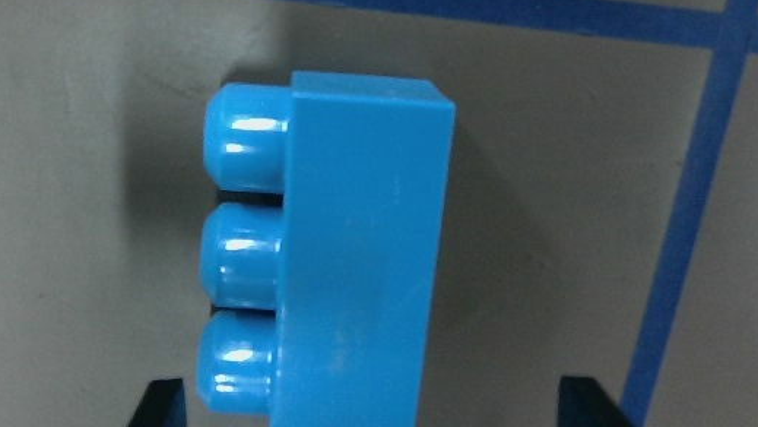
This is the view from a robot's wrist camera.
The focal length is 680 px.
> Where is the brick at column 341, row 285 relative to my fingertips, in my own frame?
left by 8 mm / up by 26 mm / back by 2 mm
